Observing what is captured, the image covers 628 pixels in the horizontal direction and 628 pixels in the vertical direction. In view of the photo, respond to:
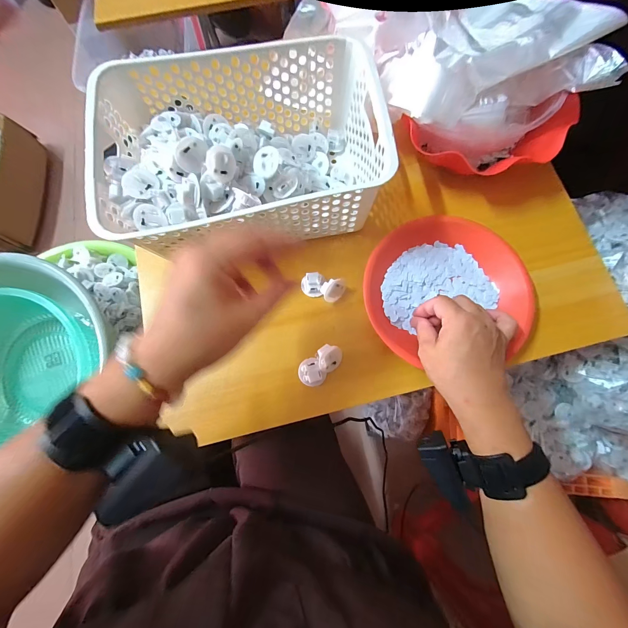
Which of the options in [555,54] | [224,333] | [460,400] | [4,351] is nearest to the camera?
[224,333]

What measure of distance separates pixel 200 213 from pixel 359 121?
0.781 feet

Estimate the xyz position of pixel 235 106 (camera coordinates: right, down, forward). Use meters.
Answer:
(-0.102, -0.268, 0.389)

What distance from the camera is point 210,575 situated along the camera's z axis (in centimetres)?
21.9

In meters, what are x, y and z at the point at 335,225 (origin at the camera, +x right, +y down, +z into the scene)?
(0.027, -0.108, 0.368)

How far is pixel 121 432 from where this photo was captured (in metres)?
0.19

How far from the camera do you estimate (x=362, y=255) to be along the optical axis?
1.312ft

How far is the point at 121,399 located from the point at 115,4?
2.952 feet

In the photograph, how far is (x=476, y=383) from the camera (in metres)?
0.28

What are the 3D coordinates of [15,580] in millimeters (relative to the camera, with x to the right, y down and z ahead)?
(-188, 168, 190)

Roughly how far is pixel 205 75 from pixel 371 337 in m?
0.36

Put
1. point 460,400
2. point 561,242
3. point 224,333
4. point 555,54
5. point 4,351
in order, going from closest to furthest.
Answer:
point 224,333
point 460,400
point 555,54
point 561,242
point 4,351

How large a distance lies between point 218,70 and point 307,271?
25.0 cm

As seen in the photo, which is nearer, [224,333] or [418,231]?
[224,333]

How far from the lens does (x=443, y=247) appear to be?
1.295 feet

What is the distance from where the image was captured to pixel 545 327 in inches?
14.80

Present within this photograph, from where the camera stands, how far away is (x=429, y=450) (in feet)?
0.98

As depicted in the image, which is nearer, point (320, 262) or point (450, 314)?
point (450, 314)

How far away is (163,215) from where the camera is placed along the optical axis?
299 millimetres

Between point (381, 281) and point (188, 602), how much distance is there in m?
0.34

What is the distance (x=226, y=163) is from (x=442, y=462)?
0.36 meters

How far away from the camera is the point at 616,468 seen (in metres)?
0.55

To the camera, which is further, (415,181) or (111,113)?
(415,181)
